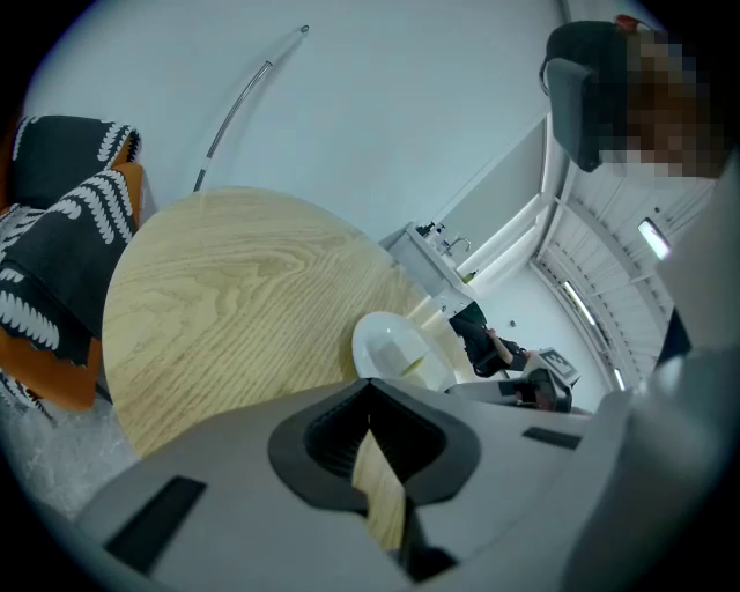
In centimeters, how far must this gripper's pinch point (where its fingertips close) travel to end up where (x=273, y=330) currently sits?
10.4

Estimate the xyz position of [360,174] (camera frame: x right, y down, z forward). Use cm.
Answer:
(-3.0, -54.2, 67.9)

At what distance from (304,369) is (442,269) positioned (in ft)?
2.81

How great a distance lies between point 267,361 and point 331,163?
75.9 centimetres

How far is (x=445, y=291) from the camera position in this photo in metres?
0.88

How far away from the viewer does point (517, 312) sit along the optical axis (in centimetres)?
298.4

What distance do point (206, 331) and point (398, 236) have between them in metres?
1.09

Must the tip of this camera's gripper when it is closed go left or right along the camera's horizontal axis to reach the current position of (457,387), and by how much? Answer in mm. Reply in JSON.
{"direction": "right", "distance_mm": 98}

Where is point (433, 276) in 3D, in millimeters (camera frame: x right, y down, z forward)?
(348, -104, 887)

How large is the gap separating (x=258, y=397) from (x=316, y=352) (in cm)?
6.8

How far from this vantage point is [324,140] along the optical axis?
1.688ft

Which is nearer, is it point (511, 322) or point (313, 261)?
point (313, 261)

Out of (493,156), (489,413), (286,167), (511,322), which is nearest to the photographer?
(489,413)

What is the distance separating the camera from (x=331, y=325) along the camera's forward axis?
0.653 feet

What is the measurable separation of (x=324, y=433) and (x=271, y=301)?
142 millimetres

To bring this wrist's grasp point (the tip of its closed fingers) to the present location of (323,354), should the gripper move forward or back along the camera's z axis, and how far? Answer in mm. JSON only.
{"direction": "forward", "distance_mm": 56}

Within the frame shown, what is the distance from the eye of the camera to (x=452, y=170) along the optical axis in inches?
31.76

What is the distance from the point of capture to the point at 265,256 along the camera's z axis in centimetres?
20.1

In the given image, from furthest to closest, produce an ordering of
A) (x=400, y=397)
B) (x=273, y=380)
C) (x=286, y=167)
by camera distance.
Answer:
(x=286, y=167), (x=273, y=380), (x=400, y=397)

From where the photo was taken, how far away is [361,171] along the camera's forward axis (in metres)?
0.67

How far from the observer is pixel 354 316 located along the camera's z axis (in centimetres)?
23.6

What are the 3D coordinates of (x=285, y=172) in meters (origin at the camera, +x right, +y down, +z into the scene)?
(-0.315, -0.476, 0.553)

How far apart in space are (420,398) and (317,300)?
0.17 meters

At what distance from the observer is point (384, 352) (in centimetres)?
23.3

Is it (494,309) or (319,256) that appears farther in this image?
(494,309)

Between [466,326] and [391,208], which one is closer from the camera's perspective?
[391,208]

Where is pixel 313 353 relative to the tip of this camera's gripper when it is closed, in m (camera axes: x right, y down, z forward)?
(-0.059, 0.001, 0.050)
